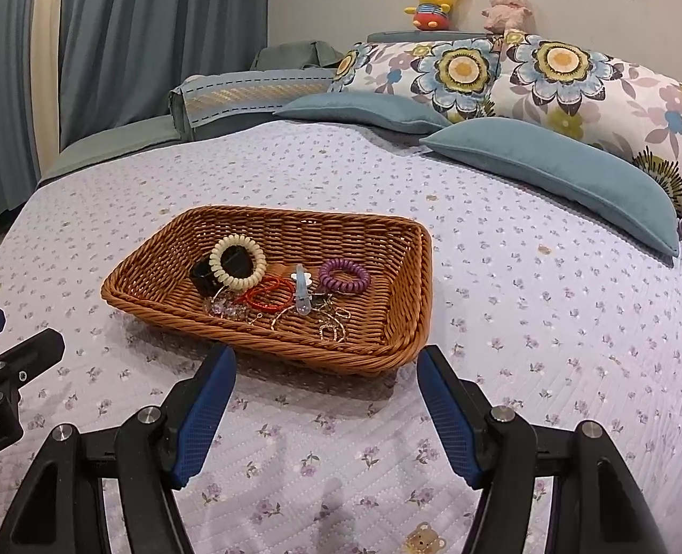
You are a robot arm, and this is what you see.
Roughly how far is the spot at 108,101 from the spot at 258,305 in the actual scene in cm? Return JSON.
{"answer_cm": 223.6}

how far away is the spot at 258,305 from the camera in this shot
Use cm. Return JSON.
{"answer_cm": 28.0}

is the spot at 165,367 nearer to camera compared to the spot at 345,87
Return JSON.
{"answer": true}

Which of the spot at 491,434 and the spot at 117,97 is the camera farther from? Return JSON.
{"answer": "spot at 117,97"}

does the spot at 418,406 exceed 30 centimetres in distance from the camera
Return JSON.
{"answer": false}

